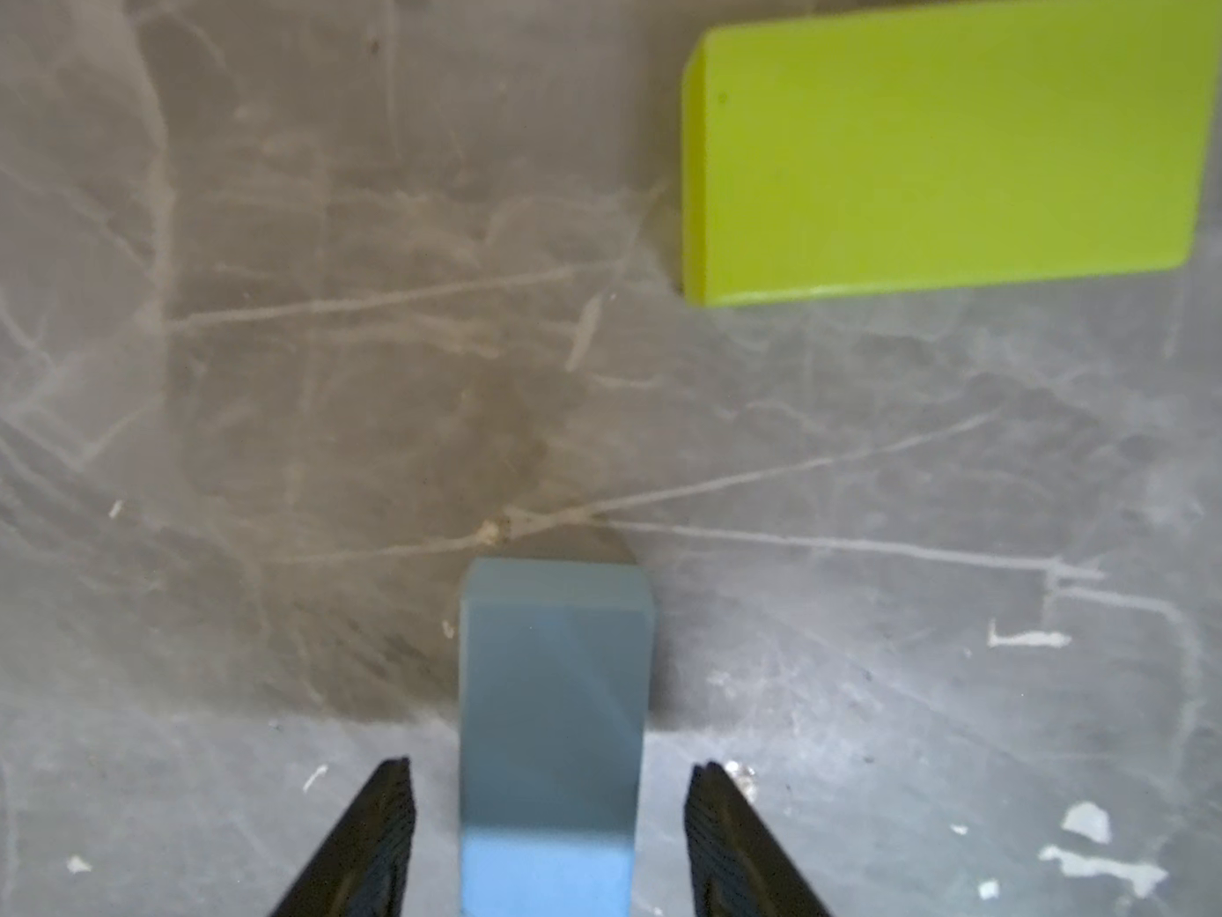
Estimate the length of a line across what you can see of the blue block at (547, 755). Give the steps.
Real span ≈ 2.6 cm
Edges: (460, 751), (640, 761)
Span in the image = √((640 - 460)² + (761 - 751)²) = 180 px
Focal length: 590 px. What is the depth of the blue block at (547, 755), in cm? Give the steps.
Depth = focal length · real span / span in the image = 590 · 2.6 / 180 = 8.5 cm
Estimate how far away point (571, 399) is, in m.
0.095
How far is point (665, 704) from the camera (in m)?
0.107
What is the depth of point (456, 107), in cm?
8.6
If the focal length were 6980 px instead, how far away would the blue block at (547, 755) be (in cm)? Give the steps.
Depth = focal length · real span / span in the image = 6980 · 2.6 / 180 = 100.8 cm
